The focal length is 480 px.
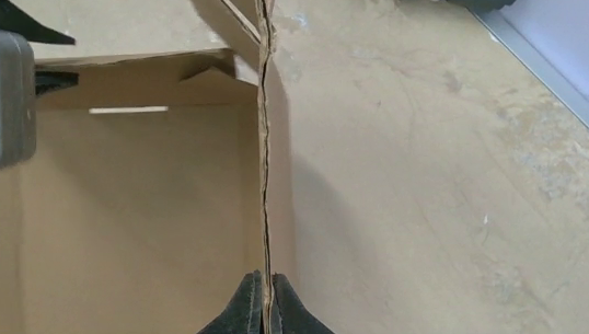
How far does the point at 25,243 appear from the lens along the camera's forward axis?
37.1 centimetres

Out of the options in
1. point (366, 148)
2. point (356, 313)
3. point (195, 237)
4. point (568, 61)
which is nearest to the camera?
point (195, 237)

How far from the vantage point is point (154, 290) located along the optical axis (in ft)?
1.26

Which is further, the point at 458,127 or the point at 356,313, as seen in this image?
the point at 458,127

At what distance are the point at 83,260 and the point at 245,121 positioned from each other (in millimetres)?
174

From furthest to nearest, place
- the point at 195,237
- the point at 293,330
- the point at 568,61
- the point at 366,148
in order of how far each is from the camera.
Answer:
the point at 568,61, the point at 366,148, the point at 195,237, the point at 293,330

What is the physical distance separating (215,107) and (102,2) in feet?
0.59

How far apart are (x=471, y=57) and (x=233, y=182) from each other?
0.900 feet

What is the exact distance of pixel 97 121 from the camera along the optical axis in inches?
14.98

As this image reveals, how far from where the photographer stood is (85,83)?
0.34 metres

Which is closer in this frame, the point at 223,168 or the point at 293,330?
the point at 293,330

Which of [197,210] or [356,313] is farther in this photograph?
[356,313]

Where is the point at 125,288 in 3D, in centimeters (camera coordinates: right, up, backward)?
(-13.9, -10.0, -38.0)

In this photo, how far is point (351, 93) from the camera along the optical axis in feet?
1.52

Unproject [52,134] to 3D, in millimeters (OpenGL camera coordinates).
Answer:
(-196, 27, -375)

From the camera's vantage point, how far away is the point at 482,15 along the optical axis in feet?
1.64

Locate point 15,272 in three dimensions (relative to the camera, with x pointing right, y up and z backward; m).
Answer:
(-0.224, -0.084, -0.367)

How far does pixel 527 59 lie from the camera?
496 mm

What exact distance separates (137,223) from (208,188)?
2.55 inches

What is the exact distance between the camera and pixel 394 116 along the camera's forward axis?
0.46 meters

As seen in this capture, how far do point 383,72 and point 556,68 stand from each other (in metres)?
0.18

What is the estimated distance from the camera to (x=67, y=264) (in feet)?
1.23

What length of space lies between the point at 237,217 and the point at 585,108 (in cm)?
36.7
